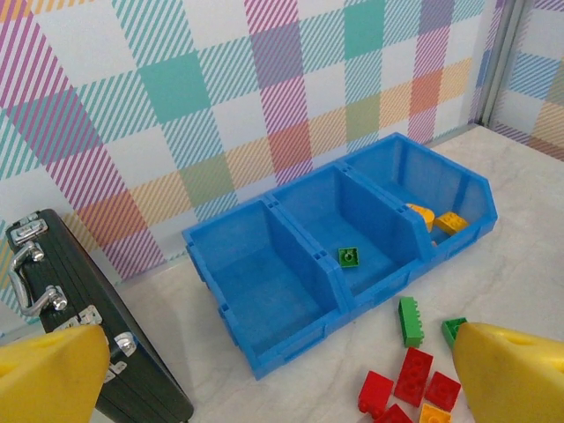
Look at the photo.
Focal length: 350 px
If you ran np.flipud on the photo, which side would the yellow lego at pixel <449, 222> appear on, left or right?
A: right B: left
A: right
Cropping in from just one edge, from which edge, top or bottom, would the green lego at pixel <410, 317> survive longer than the yellow lego at pixel <449, 222>?
A: top B: bottom
A: top
